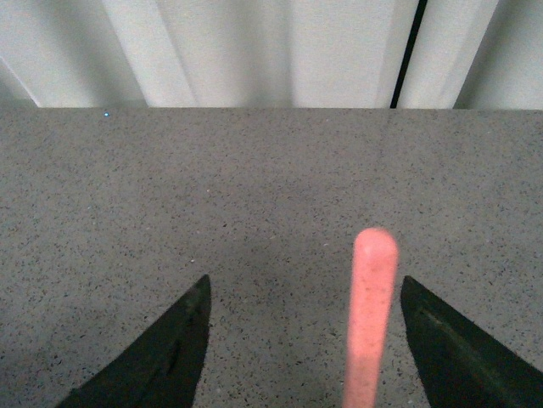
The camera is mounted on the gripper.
the pinkish-red chopstick @ (370,318) less than 0.65 inches from the end effector fingertips
Answer: No
